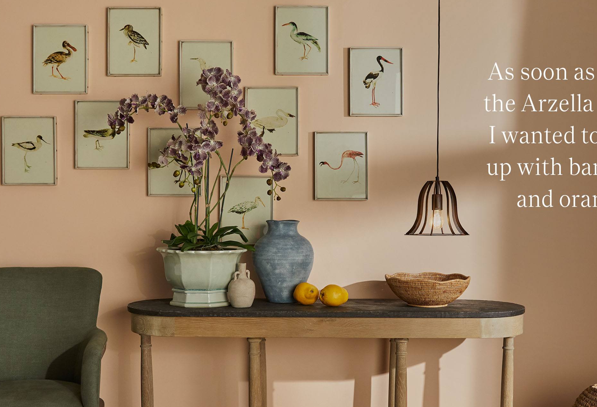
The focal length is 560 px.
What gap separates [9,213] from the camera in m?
2.67

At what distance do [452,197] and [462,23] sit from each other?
0.86m

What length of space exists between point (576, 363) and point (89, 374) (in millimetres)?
2128

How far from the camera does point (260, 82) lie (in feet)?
8.63

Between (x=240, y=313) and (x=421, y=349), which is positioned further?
(x=421, y=349)

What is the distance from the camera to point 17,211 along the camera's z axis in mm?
2663

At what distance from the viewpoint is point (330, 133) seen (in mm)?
2593

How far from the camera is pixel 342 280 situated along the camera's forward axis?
261cm

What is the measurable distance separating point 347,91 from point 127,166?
1.09 metres

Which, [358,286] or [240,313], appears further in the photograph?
[358,286]

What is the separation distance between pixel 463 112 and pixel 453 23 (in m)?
0.42

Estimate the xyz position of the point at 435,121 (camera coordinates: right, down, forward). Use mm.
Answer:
(645, -388, 2593)

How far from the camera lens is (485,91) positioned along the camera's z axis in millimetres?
2579

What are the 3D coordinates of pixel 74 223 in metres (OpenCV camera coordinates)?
(-1.05, 0.09, 2.66)

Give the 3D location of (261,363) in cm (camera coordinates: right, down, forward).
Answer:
(-16, 70, 243)

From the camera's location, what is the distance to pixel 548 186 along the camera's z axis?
2.57 meters

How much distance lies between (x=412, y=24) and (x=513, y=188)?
2.97 ft

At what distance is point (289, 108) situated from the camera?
2610mm

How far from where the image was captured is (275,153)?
245cm

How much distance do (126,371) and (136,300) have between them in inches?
13.2
